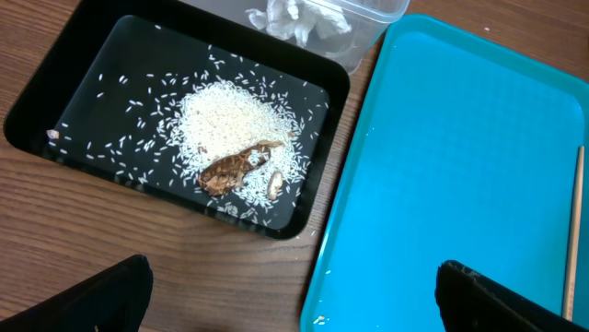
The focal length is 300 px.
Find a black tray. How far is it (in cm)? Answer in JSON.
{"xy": [133, 38], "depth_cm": 31.6}
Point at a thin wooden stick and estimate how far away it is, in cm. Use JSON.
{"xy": [569, 280], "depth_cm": 32.8}
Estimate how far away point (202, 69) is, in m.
0.320
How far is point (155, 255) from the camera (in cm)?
27.7
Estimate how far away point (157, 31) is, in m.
0.321
